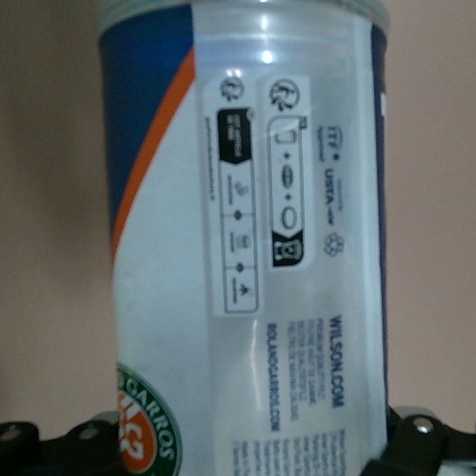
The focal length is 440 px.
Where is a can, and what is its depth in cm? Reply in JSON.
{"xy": [245, 68], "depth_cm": 8.5}
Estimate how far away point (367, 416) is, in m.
0.097
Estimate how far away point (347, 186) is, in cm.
9.3
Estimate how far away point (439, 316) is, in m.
0.222
